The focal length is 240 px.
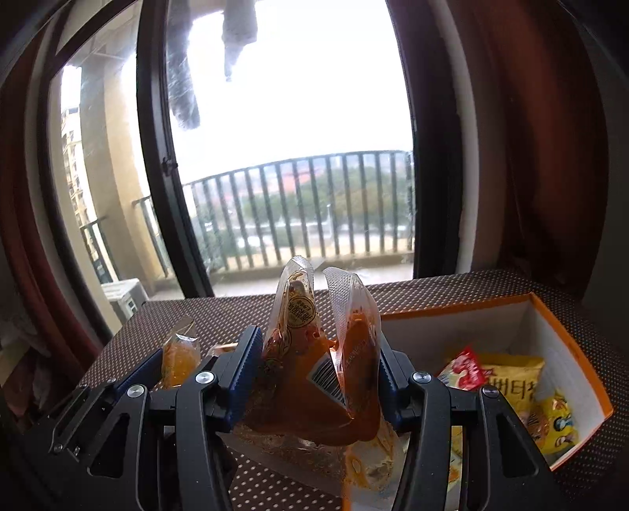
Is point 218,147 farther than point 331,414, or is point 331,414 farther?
point 218,147

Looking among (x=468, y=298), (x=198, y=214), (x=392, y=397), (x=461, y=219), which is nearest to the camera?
(x=392, y=397)

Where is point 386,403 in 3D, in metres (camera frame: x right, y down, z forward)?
(0.026, 0.047, 0.078)

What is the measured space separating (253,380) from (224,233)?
0.71 meters

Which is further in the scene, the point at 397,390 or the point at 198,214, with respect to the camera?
the point at 198,214

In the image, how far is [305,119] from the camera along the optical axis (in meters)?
0.57

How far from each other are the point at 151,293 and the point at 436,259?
2517 millimetres

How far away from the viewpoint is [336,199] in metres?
0.68

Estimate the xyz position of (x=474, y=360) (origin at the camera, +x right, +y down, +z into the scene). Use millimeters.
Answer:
(170, 92, 212)

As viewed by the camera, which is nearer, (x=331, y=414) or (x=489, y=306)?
(x=331, y=414)

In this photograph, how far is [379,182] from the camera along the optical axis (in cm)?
64.9

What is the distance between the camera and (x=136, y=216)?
190.6 centimetres

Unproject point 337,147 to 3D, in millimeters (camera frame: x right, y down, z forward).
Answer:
(59, -345, 605)

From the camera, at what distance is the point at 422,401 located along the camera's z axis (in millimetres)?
67

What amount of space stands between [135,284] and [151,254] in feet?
3.07

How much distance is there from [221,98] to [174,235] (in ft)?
1.40

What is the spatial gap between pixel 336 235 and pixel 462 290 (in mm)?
406

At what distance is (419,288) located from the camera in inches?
20.03

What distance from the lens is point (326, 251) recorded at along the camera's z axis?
2.524 ft

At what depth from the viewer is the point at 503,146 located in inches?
15.40

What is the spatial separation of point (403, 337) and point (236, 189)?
61.0cm

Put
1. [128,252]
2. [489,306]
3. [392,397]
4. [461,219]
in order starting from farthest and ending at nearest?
1. [128,252]
2. [461,219]
3. [489,306]
4. [392,397]

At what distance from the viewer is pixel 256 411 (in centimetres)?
9.7
